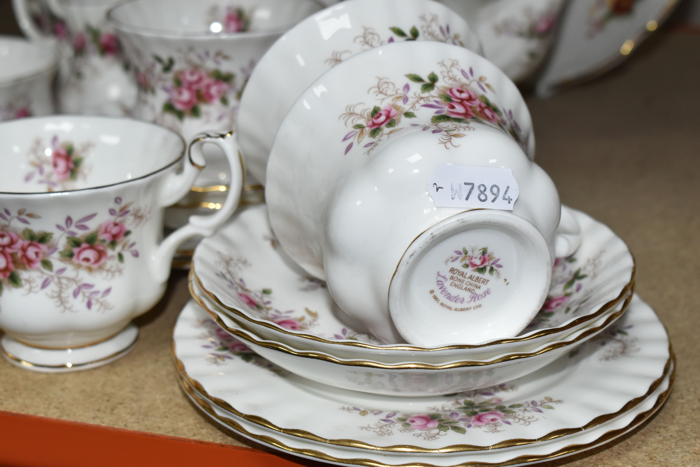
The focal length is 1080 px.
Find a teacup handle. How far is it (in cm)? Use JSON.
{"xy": [184, 188], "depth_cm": 36.0}
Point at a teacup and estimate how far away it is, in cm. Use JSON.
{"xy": [393, 195], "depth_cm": 30.0}
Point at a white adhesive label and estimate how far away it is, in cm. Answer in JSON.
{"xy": [472, 187], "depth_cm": 29.3}
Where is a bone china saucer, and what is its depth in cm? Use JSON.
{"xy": [432, 419], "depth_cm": 31.1}
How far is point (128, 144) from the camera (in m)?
0.39
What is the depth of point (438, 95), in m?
0.33
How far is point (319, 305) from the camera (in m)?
0.37
